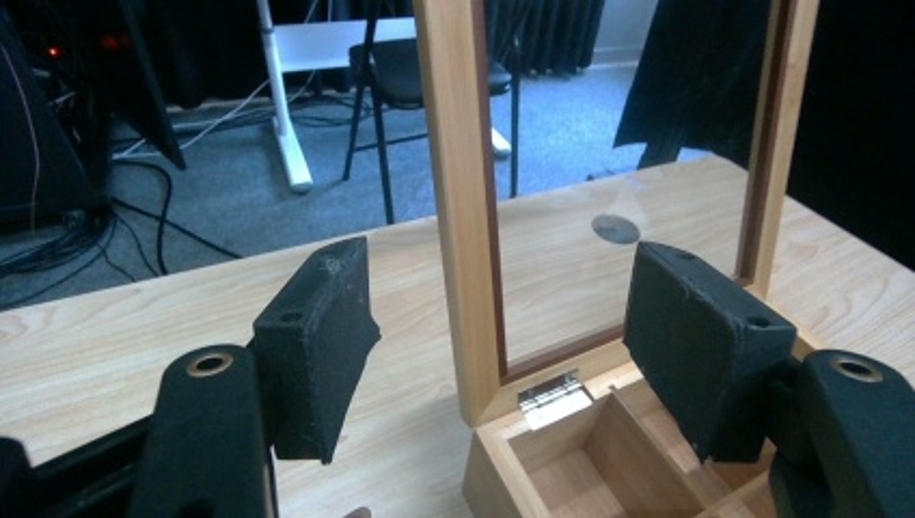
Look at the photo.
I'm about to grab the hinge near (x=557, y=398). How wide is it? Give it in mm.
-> 19 mm
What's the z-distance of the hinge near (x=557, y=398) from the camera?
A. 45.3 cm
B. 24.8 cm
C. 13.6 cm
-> B.
